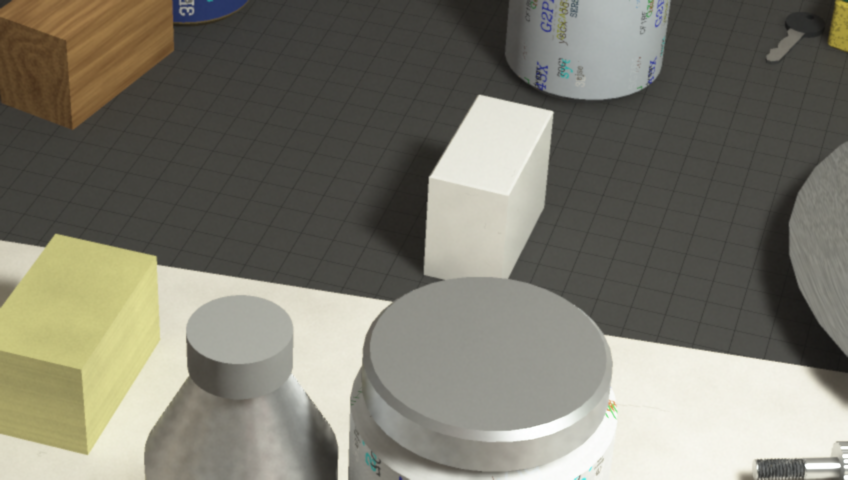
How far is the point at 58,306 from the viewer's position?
2.473 feet

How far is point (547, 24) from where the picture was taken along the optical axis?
0.927 m

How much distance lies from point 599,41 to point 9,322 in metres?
0.315

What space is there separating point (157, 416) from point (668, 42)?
35.5cm

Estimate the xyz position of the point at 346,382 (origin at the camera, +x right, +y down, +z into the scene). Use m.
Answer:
(-0.030, 0.055, 0.790)

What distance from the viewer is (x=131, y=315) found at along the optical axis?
766 mm

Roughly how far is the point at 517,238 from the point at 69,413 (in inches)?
8.09

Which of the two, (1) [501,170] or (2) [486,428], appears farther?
(1) [501,170]

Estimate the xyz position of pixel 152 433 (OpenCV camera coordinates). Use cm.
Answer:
(-7.9, 5.7, 60.0)

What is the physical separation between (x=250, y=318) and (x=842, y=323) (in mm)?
307

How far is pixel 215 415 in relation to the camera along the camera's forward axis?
576 millimetres

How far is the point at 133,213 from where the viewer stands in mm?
870

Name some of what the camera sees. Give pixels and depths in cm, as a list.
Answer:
- box (487, 190): 80.9 cm
- key (796, 33): 100.5 cm

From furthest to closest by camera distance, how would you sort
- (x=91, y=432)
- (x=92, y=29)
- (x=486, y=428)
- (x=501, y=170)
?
(x=92, y=29), (x=501, y=170), (x=91, y=432), (x=486, y=428)

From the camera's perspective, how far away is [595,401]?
0.564 metres

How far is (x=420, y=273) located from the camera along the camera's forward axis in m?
0.846

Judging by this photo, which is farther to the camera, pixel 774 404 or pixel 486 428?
pixel 774 404

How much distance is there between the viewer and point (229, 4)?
0.989m
